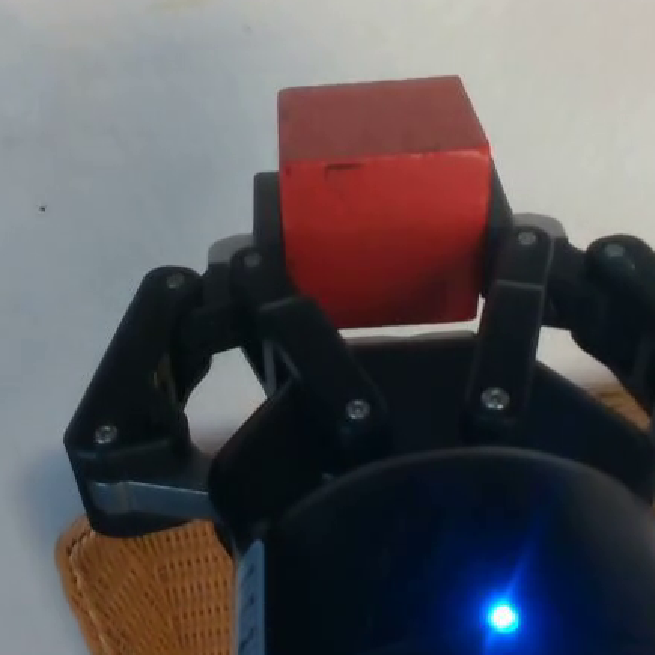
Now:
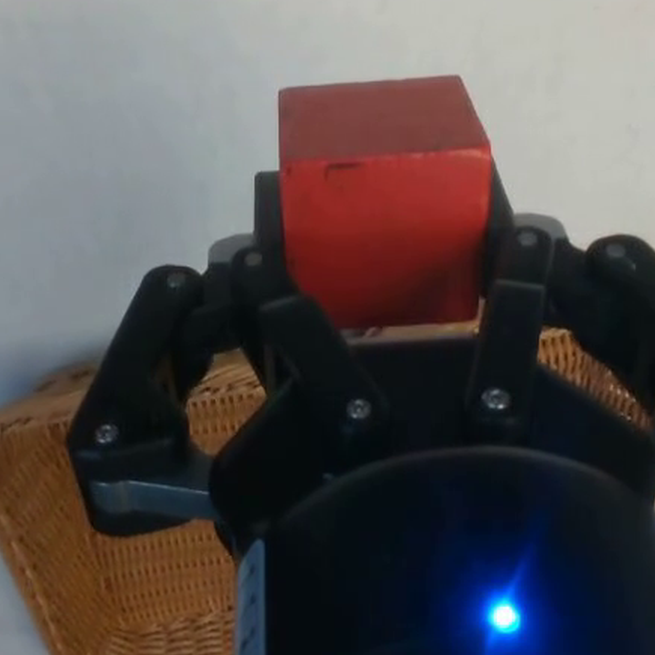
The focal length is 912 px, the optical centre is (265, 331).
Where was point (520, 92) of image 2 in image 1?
[647, 196]
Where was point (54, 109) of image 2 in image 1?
[162, 212]
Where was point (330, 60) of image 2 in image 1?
hidden
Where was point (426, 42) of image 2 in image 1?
[551, 148]
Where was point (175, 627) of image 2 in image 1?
out of view
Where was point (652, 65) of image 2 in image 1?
out of view
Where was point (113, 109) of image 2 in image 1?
[221, 212]
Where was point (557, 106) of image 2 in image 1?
out of view
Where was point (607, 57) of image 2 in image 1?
out of view
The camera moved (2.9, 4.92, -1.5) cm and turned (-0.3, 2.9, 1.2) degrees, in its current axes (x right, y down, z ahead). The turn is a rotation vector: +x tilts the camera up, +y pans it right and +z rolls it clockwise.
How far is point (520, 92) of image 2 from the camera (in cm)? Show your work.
Match in image 1: (647, 196)
Lens distortion: small
Without the rotation = (647, 196) rotated by (0.3, -2.9, -1.2) degrees = (591, 186)
Disparity in y = 186 - 92 = 94 px
Pixels from centre = 186 - 331 = -145 px
Depth = (focal length × move down - pixels from centre × move ahead) / disparity = (912 × 4.92 - (-145) × (-1.5)) / 94 = (4487.04 - 217.5) / 94 = 4269.54 / 94 = 45.4 cm
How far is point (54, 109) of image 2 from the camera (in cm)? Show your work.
Match in image 1: (162, 212)
Lens distortion: small
Without the rotation = (162, 212) rotated by (0.3, -2.9, -1.2) degrees = (112, 209)
Disparity in y = 209 - 109 = 100 px
Pixels from centre = 209 - 331 = -122 px
Depth = (focal length × move down - pixels from centre × move ahead) / disparity = (912 × 4.92 - (-122) × (-1.5)) / 100 = (4487.04 - 183) / 100 = 4304.04 / 100 = 43.0 cm
